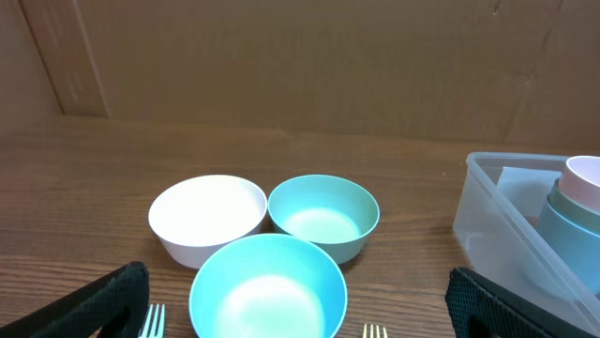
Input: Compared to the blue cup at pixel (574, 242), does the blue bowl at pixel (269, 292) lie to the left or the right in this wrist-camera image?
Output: left
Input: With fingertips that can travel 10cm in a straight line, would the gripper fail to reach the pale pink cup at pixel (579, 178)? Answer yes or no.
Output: yes
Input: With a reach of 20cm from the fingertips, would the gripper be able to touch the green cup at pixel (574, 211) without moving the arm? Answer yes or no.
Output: no
